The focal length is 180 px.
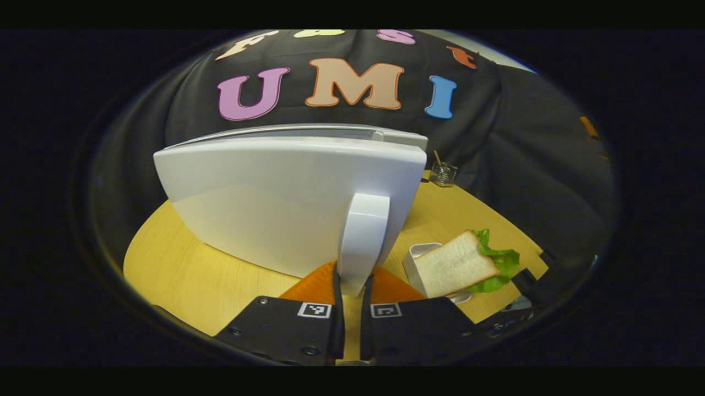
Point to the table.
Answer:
(181, 264)

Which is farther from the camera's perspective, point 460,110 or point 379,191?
point 460,110

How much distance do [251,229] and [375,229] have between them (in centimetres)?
12.7

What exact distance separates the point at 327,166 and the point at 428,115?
71.7cm

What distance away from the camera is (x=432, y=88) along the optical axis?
0.522 metres

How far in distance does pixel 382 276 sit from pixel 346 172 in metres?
0.083

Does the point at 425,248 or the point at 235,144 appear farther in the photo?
the point at 425,248

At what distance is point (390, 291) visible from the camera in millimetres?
91

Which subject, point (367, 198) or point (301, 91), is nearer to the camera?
point (367, 198)

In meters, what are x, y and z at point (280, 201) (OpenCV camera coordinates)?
(-0.051, 0.001, 0.117)

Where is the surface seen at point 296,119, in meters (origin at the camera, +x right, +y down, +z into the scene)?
(-0.203, -0.329, 0.548)

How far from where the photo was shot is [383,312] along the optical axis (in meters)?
0.066

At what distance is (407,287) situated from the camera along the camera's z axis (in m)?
0.094

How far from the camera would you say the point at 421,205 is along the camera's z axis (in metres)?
0.482

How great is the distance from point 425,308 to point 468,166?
2.882 feet

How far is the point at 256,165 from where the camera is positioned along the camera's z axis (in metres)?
0.101

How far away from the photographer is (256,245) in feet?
0.544

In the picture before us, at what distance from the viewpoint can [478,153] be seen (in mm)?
650
